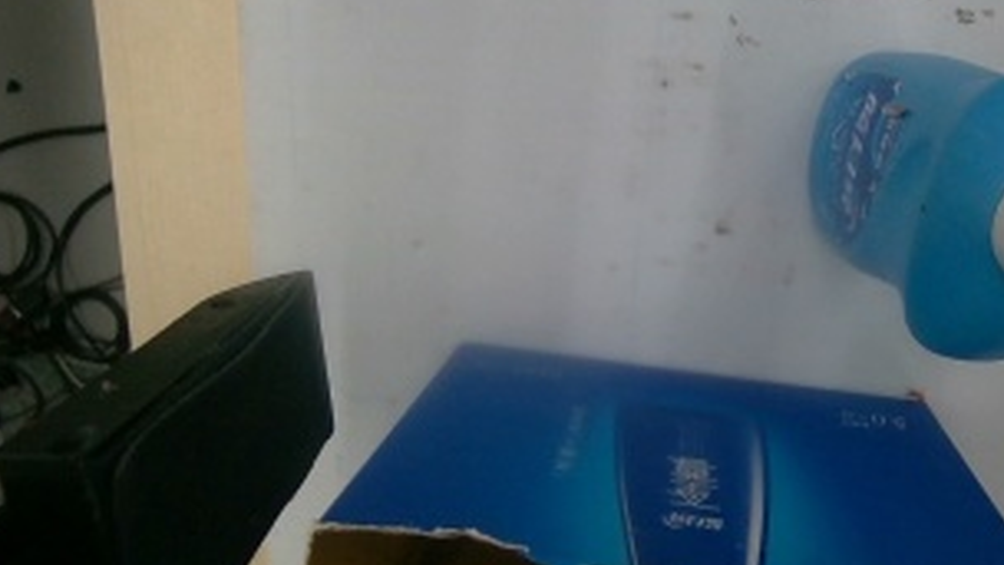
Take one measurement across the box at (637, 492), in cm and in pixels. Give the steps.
Actual span: about 25.1 cm
Edge pixels: (345, 492), (982, 492)
Span in pixels = 982 - 345 = 637 px
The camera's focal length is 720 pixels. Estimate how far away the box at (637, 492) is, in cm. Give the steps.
Distance = focal length * actual span / span in pixels = 720 * 25.1 / 637 = 28.4 cm
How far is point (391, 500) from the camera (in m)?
0.248
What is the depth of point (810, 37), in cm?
33.0
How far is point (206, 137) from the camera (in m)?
0.378
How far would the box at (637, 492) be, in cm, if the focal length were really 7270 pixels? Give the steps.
Distance = focal length * actual span / span in pixels = 7270 * 25.1 / 637 = 286.5 cm
